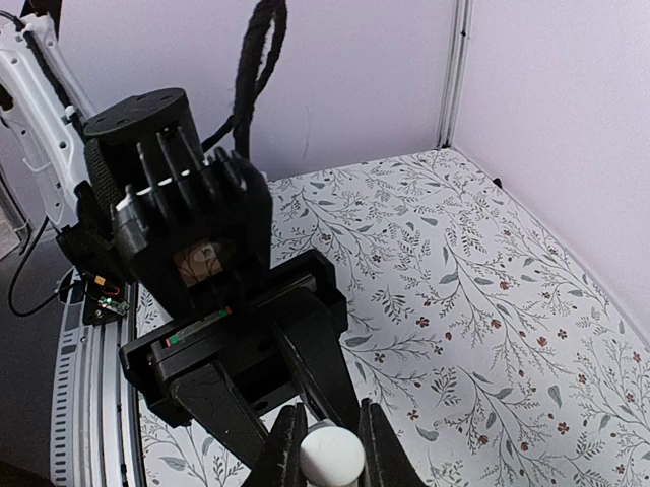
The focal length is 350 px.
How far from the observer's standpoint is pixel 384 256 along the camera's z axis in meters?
0.526

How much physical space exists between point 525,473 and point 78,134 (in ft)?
1.759

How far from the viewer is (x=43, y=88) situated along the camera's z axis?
0.195m

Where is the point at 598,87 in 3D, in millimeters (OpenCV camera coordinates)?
(429, -242, 389)

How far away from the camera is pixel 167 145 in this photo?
0.143 meters

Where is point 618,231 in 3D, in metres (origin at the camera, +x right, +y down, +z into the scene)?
(0.475, -0.016, 0.424)

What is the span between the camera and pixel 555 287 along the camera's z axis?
462mm

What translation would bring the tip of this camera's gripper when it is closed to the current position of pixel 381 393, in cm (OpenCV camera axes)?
(6.2, 12.1, 27.4)

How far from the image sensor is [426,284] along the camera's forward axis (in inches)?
18.95

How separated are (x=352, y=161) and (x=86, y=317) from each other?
636 mm

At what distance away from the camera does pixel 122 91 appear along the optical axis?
514 millimetres

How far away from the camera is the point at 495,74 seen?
0.600m

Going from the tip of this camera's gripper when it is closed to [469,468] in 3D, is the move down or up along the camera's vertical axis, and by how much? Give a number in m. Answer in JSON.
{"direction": "down", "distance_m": 0.190}

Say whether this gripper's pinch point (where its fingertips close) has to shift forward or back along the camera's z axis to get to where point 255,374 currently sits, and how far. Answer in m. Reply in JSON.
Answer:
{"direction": "forward", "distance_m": 0.045}

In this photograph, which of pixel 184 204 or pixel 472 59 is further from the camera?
pixel 472 59

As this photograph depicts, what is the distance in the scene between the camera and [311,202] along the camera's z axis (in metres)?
0.626

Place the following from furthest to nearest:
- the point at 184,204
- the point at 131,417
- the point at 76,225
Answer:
the point at 76,225 → the point at 131,417 → the point at 184,204

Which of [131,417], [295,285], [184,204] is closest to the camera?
[184,204]

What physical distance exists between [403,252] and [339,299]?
390 millimetres

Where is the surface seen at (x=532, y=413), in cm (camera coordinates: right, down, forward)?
(24.7, 20.6, 32.8)

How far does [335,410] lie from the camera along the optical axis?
0.268 ft

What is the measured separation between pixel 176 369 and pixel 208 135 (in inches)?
24.02

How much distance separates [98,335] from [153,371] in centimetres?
40.9

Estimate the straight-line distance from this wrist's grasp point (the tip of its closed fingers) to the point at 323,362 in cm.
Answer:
2.7

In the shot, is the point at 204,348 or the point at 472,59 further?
the point at 472,59

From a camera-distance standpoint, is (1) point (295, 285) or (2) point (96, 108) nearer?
(1) point (295, 285)

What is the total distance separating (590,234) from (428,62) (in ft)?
1.623
